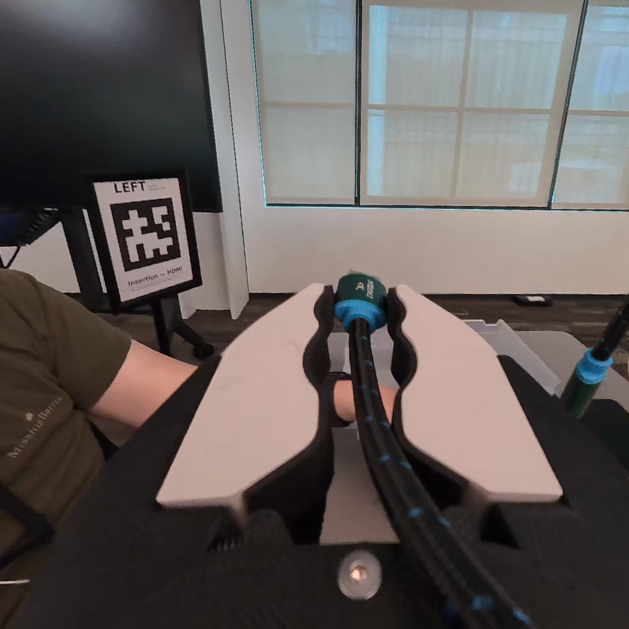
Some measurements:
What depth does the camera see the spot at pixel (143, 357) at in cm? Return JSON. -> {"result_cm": 53}
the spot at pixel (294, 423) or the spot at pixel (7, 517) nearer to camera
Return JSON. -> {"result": "spot at pixel (294, 423)"}
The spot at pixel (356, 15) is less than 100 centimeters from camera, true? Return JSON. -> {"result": false}
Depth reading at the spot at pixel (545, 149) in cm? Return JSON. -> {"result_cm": 266}
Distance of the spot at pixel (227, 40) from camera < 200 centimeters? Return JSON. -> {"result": false}
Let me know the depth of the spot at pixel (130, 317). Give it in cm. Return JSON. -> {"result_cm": 288}
